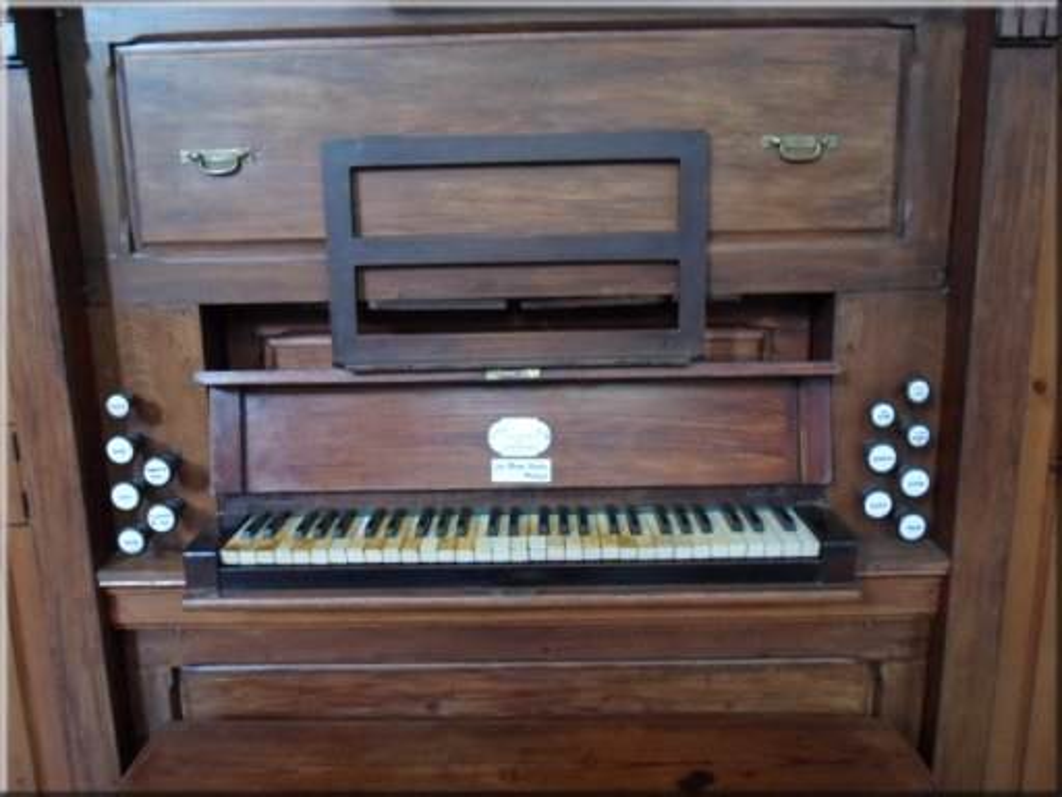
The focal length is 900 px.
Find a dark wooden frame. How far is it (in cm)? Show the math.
Pixel: (517, 248)
Opposite edges: (330, 252), (704, 248)
Apparent size = √((704 − 330)² + (252 − 248)²) = 374 px
Actual size ≈ 47.5 cm
Distance from the camera = focal length × actual size ÷ apparent size = 900 × 47.5 ÷ 374 = 114.3 cm
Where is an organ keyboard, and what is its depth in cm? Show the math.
Pixel: (534, 546)
Opposite edges: (191, 553), (851, 540)
Apparent size = √((851 − 191)² + (553 − 540)²) = 660 px
Actual size ≈ 83.0 cm
Distance from the camera = focal length × actual size ÷ apparent size = 900 × 83.0 ÷ 660 = 113.2 cm
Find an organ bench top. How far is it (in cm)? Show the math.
Pixel: (532, 758)
Opposite edges: (133, 764), (917, 758)
Apparent size = √((917 − 133)² + (764 − 758)²) = 784 px
Actual size ≈ 102.3 cm
Distance from the camera = focal length × actual size ÷ apparent size = 900 × 102.3 ÷ 784 = 117.4 cm
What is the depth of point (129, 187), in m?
1.173
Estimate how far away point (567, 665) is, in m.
1.284
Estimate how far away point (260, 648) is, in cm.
127.0
